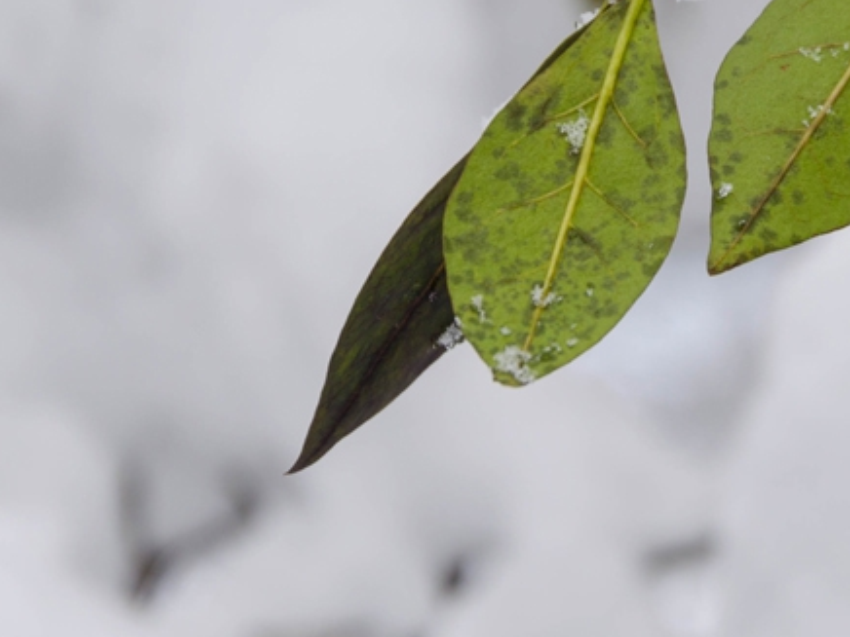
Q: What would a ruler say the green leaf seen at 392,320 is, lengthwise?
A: 5.6 cm
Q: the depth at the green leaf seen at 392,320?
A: 16.0 cm
